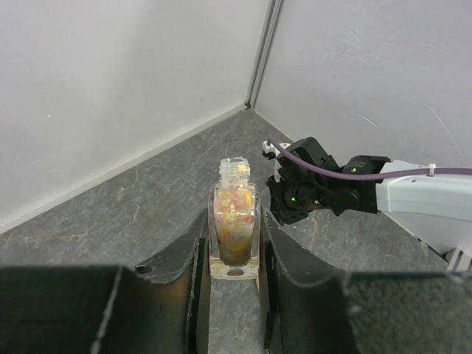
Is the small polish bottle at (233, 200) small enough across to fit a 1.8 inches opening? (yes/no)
Yes.
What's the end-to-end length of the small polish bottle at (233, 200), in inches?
About 2.0 inches.
